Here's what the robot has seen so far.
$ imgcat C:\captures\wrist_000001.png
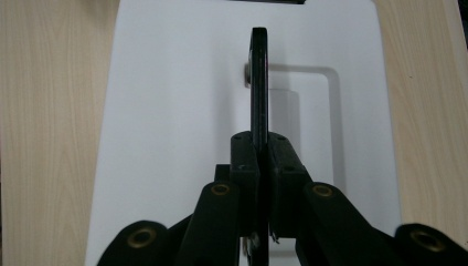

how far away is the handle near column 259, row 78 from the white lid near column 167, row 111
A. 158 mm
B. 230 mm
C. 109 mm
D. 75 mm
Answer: D.
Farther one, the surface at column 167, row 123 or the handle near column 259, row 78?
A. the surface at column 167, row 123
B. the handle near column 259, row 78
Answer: A.
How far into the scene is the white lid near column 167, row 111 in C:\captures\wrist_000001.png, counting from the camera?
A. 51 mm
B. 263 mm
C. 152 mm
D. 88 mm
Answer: C.
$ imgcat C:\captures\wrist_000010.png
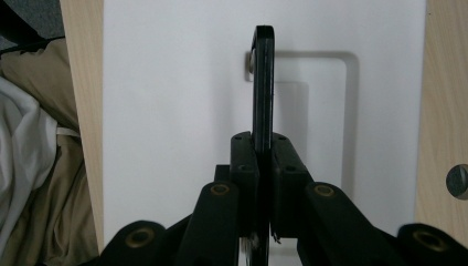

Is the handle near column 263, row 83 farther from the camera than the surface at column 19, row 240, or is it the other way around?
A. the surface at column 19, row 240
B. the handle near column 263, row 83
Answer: A.
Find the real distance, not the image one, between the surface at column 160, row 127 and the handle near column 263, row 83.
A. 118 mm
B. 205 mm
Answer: A.
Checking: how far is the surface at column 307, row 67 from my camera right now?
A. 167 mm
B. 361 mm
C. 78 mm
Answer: A.
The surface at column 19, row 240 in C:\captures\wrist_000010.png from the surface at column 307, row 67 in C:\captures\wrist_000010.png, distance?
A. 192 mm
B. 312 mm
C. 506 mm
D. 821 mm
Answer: C.
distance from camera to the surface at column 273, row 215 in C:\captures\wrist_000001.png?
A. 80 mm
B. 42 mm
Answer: A.
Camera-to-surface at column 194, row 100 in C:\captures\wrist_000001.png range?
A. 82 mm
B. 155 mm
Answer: B.
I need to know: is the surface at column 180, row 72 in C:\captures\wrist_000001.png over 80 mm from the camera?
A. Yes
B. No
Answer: A.
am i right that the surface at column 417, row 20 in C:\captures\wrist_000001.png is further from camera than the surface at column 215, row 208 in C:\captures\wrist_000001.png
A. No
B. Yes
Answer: B.
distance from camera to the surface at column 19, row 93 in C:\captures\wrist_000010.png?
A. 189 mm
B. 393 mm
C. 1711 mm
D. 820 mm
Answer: B.
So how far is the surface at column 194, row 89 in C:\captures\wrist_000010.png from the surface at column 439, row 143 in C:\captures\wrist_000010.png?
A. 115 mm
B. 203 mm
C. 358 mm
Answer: C.
